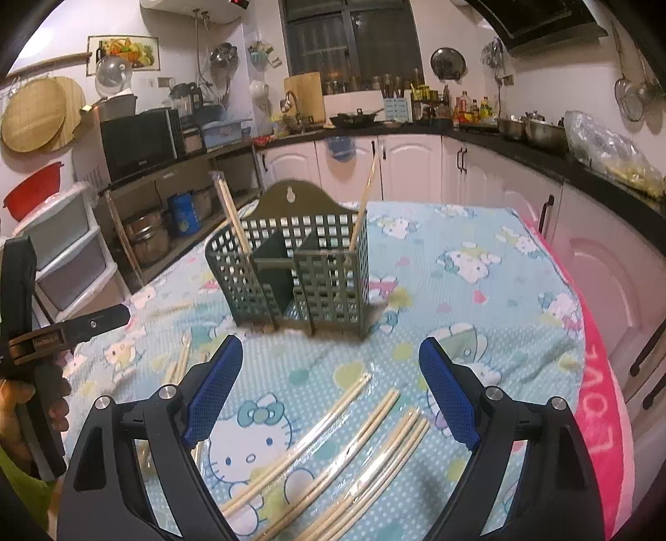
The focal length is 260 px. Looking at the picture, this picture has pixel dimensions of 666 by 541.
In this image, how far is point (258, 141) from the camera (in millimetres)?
1533

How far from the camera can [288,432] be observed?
0.194 meters

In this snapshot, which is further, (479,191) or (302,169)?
(302,169)

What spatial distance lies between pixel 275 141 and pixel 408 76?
1251mm

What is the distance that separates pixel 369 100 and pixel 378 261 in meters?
1.942

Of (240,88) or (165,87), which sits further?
(240,88)

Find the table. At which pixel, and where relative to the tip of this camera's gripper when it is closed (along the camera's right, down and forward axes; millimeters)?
(500, 291), offset (236, -11, 173)

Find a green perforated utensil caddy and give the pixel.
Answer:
[291, 271]

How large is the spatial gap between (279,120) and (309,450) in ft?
7.327

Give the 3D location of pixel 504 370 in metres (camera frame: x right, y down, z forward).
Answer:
(0.174, 0.097, 0.199)

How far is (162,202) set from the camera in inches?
49.37

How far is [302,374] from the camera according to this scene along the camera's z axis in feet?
0.807

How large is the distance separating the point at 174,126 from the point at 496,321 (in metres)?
1.359

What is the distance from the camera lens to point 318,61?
5.642ft

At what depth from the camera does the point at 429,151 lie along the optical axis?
1403mm

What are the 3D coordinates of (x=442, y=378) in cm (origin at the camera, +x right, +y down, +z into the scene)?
(4.4, 4.1, 8.7)

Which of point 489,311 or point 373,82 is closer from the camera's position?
point 489,311

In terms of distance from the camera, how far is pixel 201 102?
40.48 inches

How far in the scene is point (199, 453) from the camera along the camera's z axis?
0.170 meters
